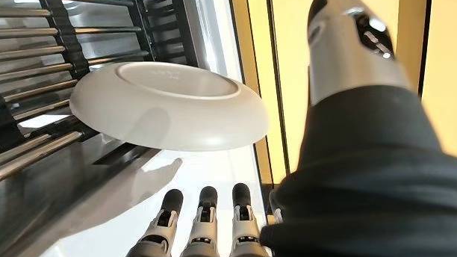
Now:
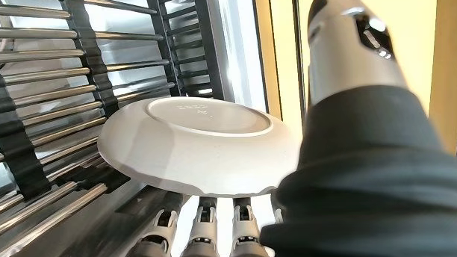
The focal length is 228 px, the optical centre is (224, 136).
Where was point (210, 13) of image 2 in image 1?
out of view
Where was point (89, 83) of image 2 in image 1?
[58, 44]
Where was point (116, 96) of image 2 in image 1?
[86, 58]
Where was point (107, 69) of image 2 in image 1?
[76, 32]
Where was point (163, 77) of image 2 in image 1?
[136, 44]
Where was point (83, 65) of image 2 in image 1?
[50, 25]
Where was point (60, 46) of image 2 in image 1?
[24, 5]
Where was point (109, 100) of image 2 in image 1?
[79, 62]
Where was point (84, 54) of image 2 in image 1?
[51, 15]
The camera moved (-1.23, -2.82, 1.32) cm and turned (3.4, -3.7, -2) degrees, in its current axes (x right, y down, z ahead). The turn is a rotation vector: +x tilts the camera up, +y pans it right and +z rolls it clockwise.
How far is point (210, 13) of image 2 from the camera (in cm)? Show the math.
Match in image 1: out of view, so can't triangulate
Depth: about 28.0 cm
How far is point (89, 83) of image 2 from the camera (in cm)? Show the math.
Match in image 1: (58, 44)
Lens distortion: small
Corrected for the turn = (58, 44) rotated by (-3.4, 3.7, 2) degrees = (86, 58)
Parallax in y = 58 - 83 = -25 px
Pixels from centre = 58 - 136 = -78 px
Depth = (focal length * move down - pixels from centre * move ahead) / parallax = (228 * (-2.82) - (-78) * 1.32) / (-25) = (-642.96 - (-102.96)) / (-25) = -540 / (-25) = 21.6 cm
